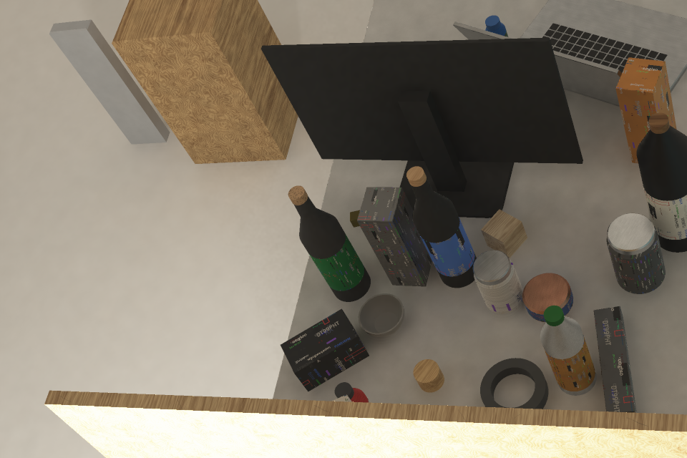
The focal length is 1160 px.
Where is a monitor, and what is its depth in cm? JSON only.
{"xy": [434, 109], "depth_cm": 208.8}
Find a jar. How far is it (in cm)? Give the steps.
Location: (498, 282)
Opposite edges: (479, 289), (516, 274)
Apparent size = √((516 - 479)² + (289 - 274)²) = 40 px
True size ≈ 6.9 cm
Depth = focal length × true size / apparent size = 1160 × 6.9 / 40 = 200.1 cm
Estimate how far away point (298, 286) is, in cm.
339.5
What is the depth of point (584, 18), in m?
2.411
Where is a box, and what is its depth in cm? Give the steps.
Location: (324, 350)
Opposite edges: (292, 369), (356, 331)
Apparent size = √((356 - 292)² + (369 - 331)²) = 74 px
True size ≈ 13.1 cm
Depth = focal length × true size / apparent size = 1160 × 13.1 / 74 = 205.4 cm
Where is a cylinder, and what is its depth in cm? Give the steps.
Location: (429, 376)
Opposite edges: (420, 361), (437, 390)
Apparent size = √((437 - 420)² + (390 - 361)²) = 34 px
True size ≈ 5.8 cm
Depth = focal length × true size / apparent size = 1160 × 5.8 / 34 = 197.9 cm
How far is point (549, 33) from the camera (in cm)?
241.6
